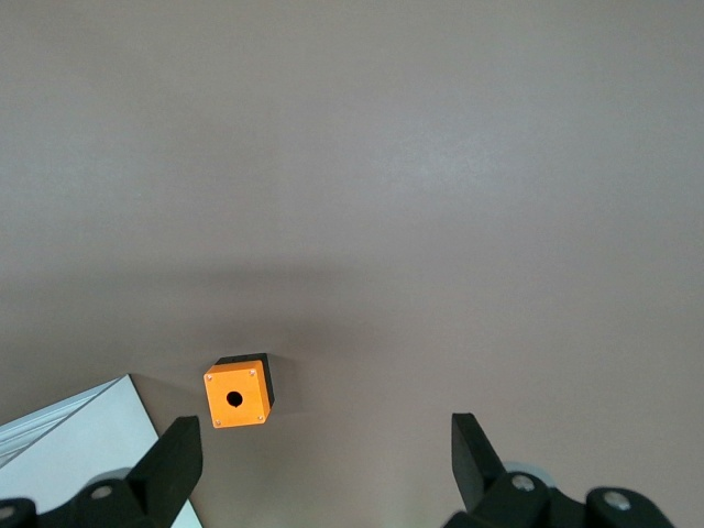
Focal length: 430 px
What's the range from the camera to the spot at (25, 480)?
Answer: 41.2 cm.
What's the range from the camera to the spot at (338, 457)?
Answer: 63.7 cm.
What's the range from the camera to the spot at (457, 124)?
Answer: 56.6 cm.
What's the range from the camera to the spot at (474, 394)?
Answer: 61.6 cm.
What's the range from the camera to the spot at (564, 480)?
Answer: 62.9 cm.
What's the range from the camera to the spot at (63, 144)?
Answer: 58.8 cm.
